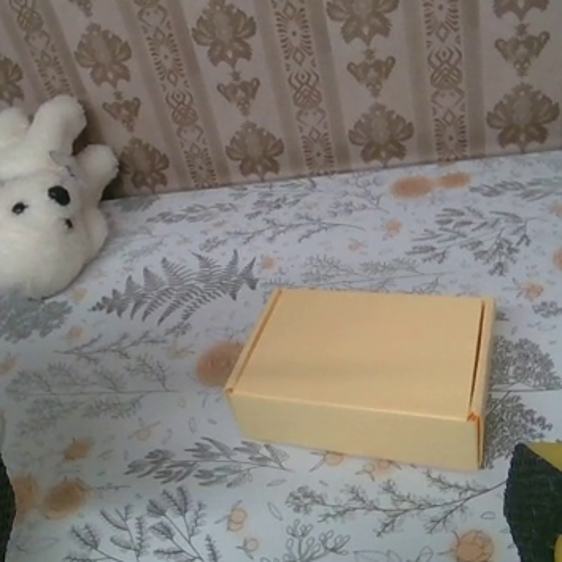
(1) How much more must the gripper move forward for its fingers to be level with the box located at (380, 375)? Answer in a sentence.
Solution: The gripper's remaining advance to be level with the box located at (380, 375) is 22.7 cm.
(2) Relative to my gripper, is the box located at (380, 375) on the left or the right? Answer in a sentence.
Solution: The side of the gripper that the box located at (380, 375) is on is the right.
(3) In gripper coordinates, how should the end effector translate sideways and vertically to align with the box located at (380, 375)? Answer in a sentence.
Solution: To line the gripper up with the box located at (380, 375) in its own frame, it should move 7.6 cm right and 15.5 cm down.
